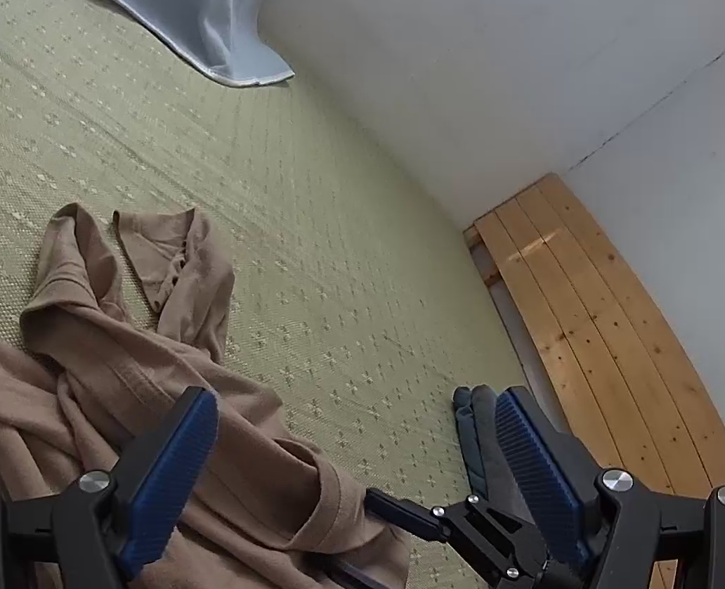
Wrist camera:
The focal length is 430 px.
[request] What's the range from the camera to the surface at (369, 454)?
1. 42 cm
2. 23 cm
[reply] 1
[request] Give the depth of the surface at (470, 337) relative to the camera.
1. 14 cm
2. 51 cm
3. 27 cm
4. 96 cm
[reply] 4
[request] What's the distance to the surface at (472, 77) from the camera position?
1. 122 cm
2. 64 cm
[reply] 1
[request] Range to the surface at (93, 386)?
1. 12 cm
2. 18 cm
[reply] 2
